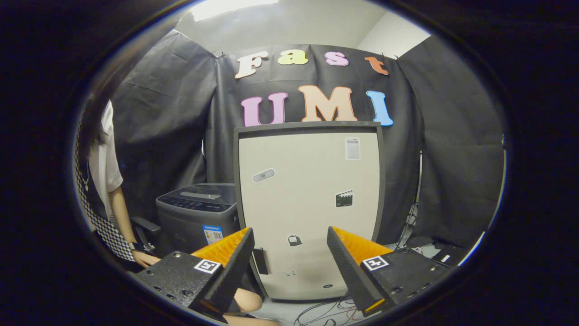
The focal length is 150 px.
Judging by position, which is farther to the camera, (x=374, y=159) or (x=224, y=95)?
(x=224, y=95)

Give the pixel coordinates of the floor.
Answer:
[289,310]

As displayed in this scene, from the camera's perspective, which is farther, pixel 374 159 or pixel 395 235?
pixel 395 235

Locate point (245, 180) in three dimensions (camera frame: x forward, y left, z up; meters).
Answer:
(0.352, 0.118, -0.033)

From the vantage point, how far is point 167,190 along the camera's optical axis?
1.889ft

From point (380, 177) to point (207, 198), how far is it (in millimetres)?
548

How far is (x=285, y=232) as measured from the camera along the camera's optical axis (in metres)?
0.352

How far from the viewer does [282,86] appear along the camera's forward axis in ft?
2.590

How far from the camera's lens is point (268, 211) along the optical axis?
0.352 m

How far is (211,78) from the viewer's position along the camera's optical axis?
2.493 feet

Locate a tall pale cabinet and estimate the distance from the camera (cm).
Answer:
(310, 208), 34.6 cm

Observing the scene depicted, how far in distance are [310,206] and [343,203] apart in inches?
3.15

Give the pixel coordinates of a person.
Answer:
(106, 181)

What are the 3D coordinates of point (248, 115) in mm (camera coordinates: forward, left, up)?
(844, 282, 385)

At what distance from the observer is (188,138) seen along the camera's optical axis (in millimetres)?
697

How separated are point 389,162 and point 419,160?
311 millimetres

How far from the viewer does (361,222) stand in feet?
1.120

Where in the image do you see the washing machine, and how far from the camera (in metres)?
(196,217), 0.353 metres

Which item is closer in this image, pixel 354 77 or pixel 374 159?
pixel 374 159

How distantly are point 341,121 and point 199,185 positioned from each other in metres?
0.678

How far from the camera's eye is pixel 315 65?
781mm
